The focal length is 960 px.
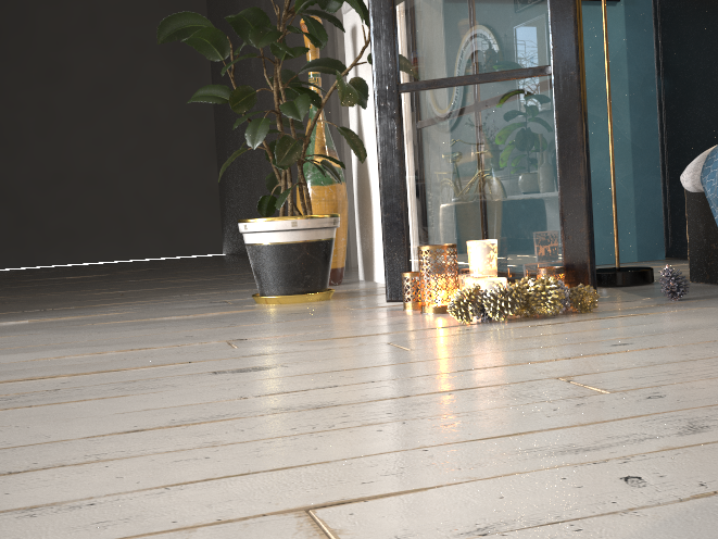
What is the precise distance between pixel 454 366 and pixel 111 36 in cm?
846

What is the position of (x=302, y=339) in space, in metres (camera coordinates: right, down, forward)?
(-0.13, 0.16, 2.25)

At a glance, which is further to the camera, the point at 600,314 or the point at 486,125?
the point at 486,125

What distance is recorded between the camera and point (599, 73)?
420 cm

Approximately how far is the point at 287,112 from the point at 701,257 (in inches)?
55.0

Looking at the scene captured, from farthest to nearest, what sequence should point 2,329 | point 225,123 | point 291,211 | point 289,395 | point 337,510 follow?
point 225,123, point 291,211, point 2,329, point 289,395, point 337,510

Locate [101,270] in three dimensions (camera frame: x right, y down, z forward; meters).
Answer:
(-1.99, 0.00, 7.57)

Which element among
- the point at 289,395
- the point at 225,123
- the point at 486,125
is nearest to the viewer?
the point at 289,395

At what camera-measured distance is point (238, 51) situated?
136 inches

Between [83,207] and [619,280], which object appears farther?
[83,207]

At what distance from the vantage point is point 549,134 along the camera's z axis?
8.83ft

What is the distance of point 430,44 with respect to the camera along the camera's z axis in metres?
2.84

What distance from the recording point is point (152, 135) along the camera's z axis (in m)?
9.54

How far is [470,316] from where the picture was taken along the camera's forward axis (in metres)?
2.31

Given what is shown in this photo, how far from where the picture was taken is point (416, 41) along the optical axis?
2.86 meters

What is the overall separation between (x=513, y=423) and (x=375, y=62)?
6.18ft

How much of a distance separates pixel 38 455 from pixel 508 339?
1058 millimetres

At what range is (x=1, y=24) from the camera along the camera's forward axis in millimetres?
9115

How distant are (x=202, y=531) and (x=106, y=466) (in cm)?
31

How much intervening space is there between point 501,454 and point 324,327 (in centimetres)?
143

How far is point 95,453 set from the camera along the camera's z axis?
48.3 inches

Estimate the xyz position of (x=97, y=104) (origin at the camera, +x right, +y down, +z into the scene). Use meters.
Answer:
(-2.51, -1.59, 9.38)

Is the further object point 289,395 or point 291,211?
point 291,211
